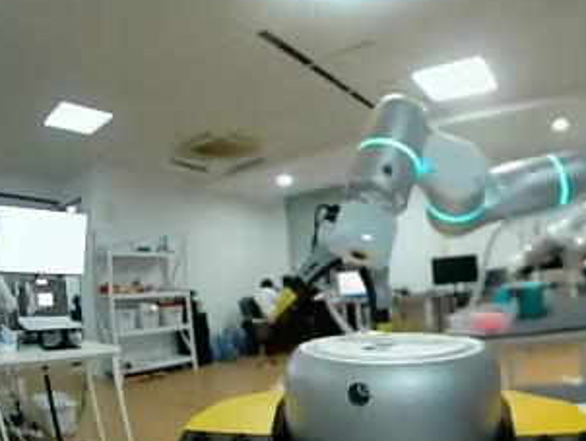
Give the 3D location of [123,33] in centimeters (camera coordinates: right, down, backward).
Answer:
(-122.6, -121.6, -243.3)

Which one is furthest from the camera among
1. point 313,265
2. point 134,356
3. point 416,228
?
point 416,228

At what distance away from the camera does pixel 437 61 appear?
2909mm

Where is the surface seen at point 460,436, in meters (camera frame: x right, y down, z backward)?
(0.032, 0.045, -0.072)

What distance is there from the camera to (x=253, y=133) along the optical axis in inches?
170.71

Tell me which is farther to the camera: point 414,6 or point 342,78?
point 342,78

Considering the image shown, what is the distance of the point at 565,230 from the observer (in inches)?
56.32

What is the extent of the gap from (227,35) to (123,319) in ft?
10.953

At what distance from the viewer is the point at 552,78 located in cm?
296.9

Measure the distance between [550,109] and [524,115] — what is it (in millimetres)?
282

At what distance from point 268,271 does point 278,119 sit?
2.869m

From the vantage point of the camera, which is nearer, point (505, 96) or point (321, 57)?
point (321, 57)

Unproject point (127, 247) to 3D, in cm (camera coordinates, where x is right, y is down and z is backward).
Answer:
(-207.5, 32.5, -480.1)

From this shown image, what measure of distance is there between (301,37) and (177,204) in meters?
3.480

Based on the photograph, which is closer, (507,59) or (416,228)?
(507,59)

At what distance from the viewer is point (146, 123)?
3.890 m

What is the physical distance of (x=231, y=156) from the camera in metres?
5.040

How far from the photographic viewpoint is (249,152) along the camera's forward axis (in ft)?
16.178

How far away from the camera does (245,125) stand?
409.0cm

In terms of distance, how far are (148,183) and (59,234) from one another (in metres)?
3.248

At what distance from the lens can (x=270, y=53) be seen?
9.314 ft

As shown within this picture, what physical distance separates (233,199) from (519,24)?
4.658m

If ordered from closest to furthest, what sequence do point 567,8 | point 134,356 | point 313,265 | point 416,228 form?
point 313,265
point 567,8
point 134,356
point 416,228
